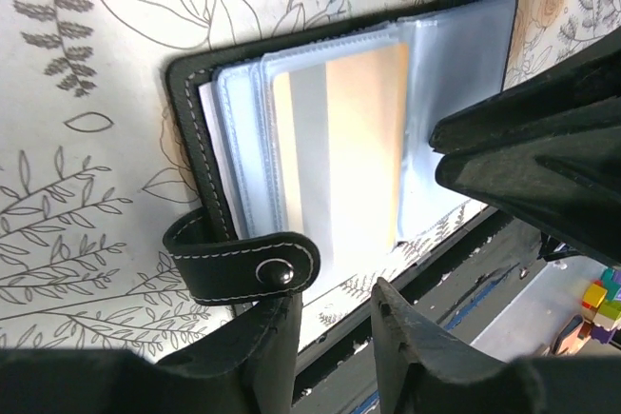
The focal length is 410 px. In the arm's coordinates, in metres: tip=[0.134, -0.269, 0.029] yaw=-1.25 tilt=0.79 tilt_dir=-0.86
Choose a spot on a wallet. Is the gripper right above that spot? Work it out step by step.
Wallet: at (309, 108)
Spot straight below the gripper: (315, 270)
Gap right in the picture ~ 0.000 m
Gap up in the picture ~ 0.062 m
Picture right, in the arm's axes = (cos(yaw), sin(yaw)) = (cos(-1.25), sin(-1.25)) = (0.315, -0.949)
Picture up, in the arm's axes = (-sin(yaw), cos(yaw)) = (0.949, 0.315)
Move = gap right * picture right + gap up * picture up = 0.000 * (0.315, -0.949) + 0.062 * (0.949, 0.315) = (0.059, 0.020) m
New position = tip + move = (0.134, -0.269) + (0.059, 0.020) = (0.193, -0.249) m
Distance to move = sqrt(0.059**2 + 0.020**2) = 0.062 m
Lined up (within 0.02 m)? 0.062 >= 0.02, so no
